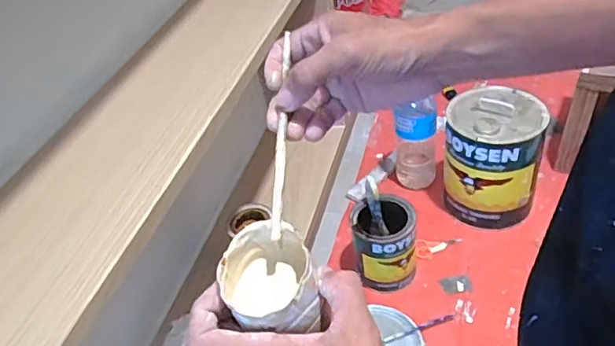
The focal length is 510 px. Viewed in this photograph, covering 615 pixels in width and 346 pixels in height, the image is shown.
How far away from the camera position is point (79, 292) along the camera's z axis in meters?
0.370

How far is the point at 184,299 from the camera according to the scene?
734 millimetres

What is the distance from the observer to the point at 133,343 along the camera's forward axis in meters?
0.687

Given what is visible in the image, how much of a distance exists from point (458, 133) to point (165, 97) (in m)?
0.485

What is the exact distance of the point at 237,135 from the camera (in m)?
0.750

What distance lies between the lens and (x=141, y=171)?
1.594ft

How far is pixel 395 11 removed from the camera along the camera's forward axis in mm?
1404

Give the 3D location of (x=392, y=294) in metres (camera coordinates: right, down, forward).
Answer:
(0.141, 0.201, 0.851)

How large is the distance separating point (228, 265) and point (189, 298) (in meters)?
0.440

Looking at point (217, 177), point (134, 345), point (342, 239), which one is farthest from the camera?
point (342, 239)

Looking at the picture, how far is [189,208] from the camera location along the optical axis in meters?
0.751

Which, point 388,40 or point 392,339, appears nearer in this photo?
point 388,40

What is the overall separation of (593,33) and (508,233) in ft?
2.176

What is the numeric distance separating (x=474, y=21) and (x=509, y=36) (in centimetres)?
2.4

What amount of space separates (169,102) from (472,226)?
2.014 ft

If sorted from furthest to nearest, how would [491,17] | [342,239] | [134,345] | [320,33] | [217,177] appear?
[342,239], [217,177], [134,345], [320,33], [491,17]

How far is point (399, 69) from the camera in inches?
13.88

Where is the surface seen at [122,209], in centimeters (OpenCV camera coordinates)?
(-15.9, 3.1, 44.3)

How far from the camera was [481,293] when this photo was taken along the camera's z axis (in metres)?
0.831

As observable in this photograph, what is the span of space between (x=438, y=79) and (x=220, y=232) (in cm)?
47.7

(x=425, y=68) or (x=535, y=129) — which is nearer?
(x=425, y=68)

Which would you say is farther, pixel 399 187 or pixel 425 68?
pixel 399 187

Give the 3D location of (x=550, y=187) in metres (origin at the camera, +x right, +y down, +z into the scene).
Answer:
(0.469, 0.028, 0.992)
